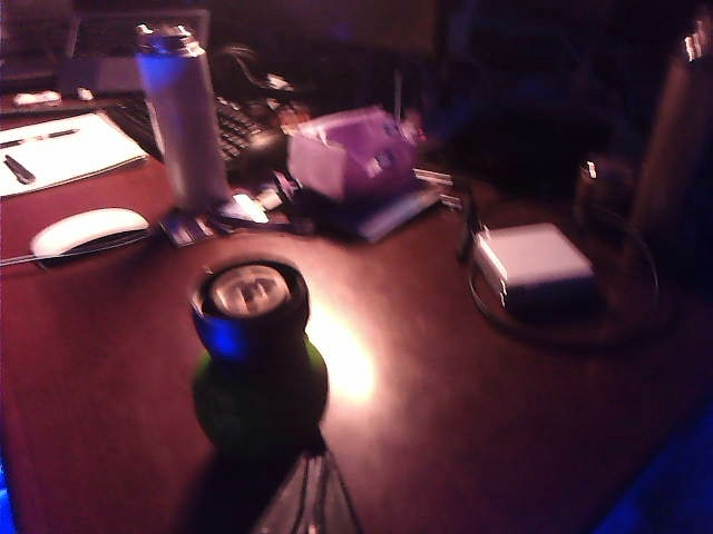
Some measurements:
Looking through the camera, the spot at 668,89 is about 42.4 centimetres away.
The spot at 61,327 is at a depth of 43.1 centimetres.
Looking at the spot at 103,475 and the spot at 70,33, the one further back is the spot at 70,33.
Relative to the camera, the spot at 260,515 sits at a depth of 27.9 centimetres.
The distance from the spot at 61,327 to the spot at 668,89 is 54.7 centimetres.
In the real scene, the spot at 181,209 and the spot at 260,515 are separated by 42.6 centimetres, point to point.
Straight-line distance, the spot at 103,475 to the spot at 70,33: 115.3 centimetres.
The z-distance from the camera to the spot at 596,315 is 42.1 centimetres.
